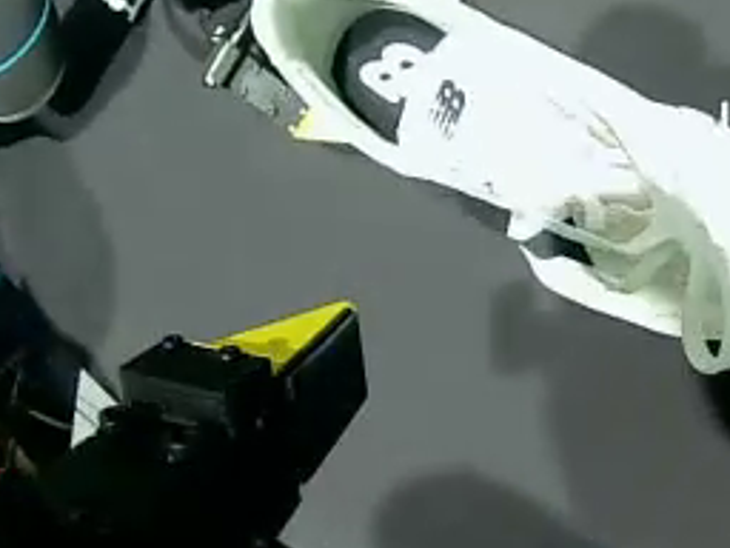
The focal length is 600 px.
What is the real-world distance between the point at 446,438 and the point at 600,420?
3.57 inches

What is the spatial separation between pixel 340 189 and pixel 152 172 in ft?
0.525

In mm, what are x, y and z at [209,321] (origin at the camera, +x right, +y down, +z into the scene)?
(-110, 37, 417)

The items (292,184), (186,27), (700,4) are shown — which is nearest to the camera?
(700,4)

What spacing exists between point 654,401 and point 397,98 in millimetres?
211

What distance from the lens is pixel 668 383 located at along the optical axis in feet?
0.972

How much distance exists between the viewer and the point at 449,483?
1.181ft

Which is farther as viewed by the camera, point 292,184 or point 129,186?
point 129,186

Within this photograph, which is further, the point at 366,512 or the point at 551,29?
the point at 366,512

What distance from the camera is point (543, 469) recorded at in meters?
0.334

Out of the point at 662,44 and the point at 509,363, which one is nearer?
the point at 662,44

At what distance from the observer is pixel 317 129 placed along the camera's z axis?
315 mm

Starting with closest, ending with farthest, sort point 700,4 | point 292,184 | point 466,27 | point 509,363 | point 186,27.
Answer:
point 466,27 → point 700,4 → point 509,363 → point 292,184 → point 186,27

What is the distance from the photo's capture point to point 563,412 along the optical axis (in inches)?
12.73

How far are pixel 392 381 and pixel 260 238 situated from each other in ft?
0.392

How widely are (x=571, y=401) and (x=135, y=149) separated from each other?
0.344 metres

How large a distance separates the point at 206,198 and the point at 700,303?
312 millimetres

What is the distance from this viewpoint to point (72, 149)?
468 mm

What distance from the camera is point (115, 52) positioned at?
43.6 centimetres

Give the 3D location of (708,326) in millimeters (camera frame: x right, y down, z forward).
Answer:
(135, 28, 217)

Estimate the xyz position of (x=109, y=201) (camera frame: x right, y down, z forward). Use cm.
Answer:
(-20.5, -4.2, 45.1)

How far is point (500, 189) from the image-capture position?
0.759 feet

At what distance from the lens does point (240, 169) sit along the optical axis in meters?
0.390
